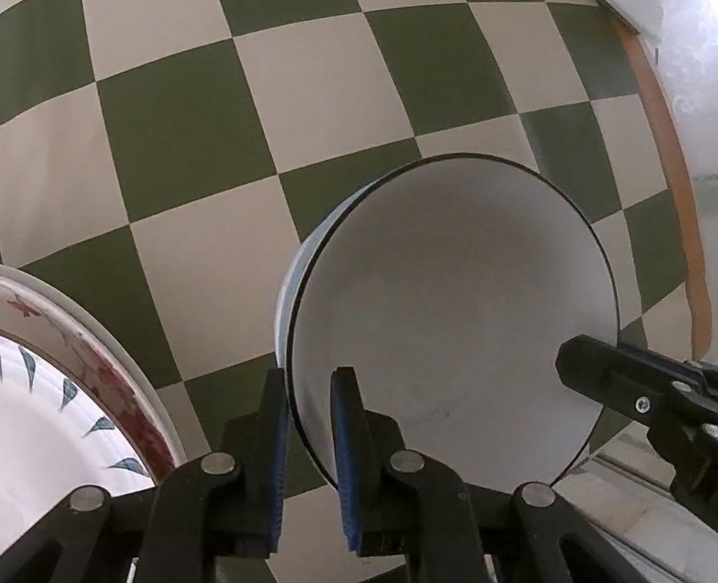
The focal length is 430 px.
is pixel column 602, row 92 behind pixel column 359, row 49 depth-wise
yes
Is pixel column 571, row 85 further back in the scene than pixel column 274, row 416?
yes
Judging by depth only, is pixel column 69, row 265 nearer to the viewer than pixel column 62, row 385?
no
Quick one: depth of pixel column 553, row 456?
around 12.9 centimetres
